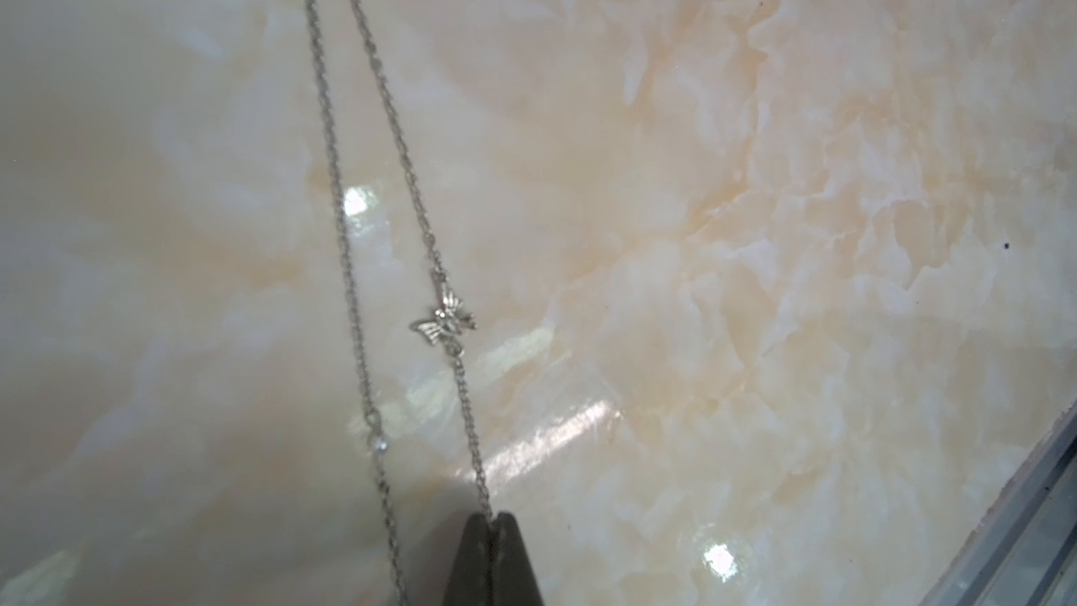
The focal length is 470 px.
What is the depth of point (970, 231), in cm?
19.3
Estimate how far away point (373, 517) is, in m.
0.091
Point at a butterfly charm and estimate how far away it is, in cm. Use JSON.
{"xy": [454, 320], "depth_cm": 10.1}
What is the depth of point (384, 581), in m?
0.091
